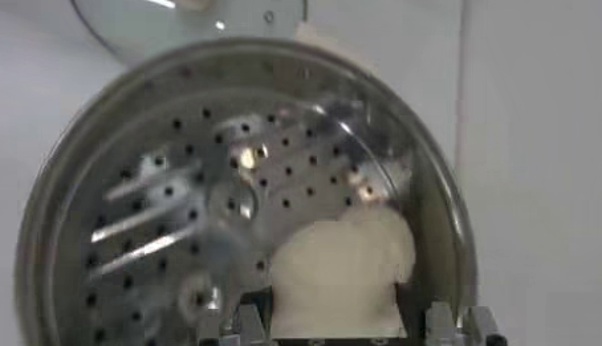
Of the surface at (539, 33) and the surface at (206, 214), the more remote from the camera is the surface at (539, 33).
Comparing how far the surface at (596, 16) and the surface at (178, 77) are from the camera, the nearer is the surface at (178, 77).
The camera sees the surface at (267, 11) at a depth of 56.9 centimeters.
